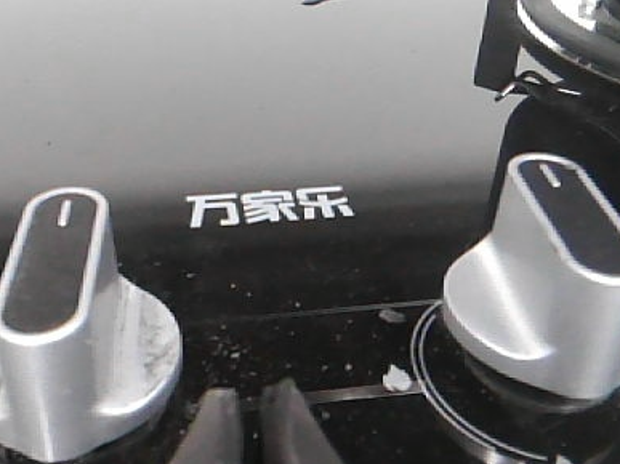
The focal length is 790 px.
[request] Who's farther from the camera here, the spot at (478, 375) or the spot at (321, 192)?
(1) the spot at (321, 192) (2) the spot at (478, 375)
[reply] (1)
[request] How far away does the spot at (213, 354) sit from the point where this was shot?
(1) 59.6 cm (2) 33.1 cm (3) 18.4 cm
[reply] (3)
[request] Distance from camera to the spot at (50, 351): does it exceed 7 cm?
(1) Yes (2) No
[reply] (1)
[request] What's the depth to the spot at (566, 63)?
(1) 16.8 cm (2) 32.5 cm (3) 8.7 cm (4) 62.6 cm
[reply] (2)
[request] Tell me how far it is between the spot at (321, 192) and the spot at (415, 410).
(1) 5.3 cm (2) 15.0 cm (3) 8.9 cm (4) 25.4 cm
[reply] (3)
